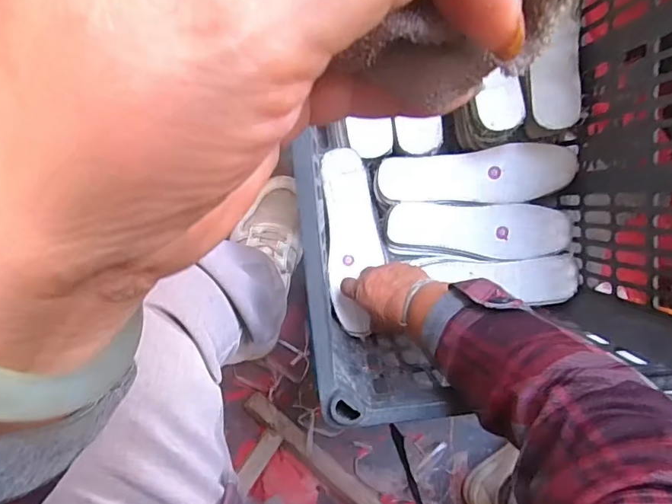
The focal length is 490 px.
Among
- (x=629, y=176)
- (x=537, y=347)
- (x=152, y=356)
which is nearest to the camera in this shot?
(x=152, y=356)

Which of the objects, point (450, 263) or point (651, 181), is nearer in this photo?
point (651, 181)

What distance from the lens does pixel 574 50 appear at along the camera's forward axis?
1.819ft

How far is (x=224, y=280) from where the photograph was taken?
377mm

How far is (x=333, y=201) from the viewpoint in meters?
0.595

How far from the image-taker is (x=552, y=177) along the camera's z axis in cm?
60.3

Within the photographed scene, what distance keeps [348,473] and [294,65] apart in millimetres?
698

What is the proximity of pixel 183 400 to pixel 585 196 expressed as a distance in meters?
0.516

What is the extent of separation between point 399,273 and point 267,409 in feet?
0.950

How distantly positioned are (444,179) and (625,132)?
207 millimetres

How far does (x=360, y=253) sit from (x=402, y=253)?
5.8cm

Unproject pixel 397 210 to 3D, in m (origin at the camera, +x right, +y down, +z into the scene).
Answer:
(0.081, -0.053, 0.644)

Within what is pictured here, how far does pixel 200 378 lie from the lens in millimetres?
287

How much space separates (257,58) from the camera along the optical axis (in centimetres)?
7.2

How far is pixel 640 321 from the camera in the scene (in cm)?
48.8

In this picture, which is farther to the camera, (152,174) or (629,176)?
(629,176)

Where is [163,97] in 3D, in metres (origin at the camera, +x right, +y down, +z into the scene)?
(-0.025, -0.022, 0.071)

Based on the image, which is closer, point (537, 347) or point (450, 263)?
point (537, 347)

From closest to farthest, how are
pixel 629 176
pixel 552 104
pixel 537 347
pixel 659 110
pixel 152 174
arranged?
pixel 152 174 < pixel 537 347 < pixel 659 110 < pixel 629 176 < pixel 552 104

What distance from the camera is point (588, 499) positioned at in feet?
0.738

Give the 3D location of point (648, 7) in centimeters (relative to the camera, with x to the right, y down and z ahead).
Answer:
(28.9, -22.5, 46.1)

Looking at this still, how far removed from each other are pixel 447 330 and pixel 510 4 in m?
0.334

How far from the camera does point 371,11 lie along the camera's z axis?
79 mm
